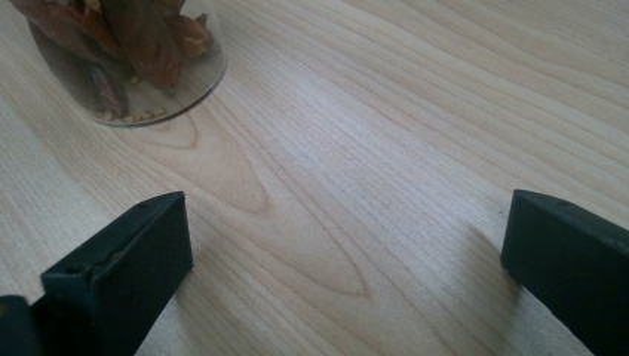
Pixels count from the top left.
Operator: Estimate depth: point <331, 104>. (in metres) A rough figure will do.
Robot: Around 0.12 m.
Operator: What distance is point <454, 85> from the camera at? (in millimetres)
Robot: It's about 126 mm away.
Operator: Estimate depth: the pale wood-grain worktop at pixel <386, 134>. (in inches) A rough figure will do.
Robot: 5 in or so.
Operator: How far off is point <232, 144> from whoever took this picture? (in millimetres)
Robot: Close to 114 mm.
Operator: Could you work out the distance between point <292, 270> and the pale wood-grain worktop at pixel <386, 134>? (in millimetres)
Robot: The distance is about 58 mm.
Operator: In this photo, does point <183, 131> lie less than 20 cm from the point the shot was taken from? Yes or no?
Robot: yes
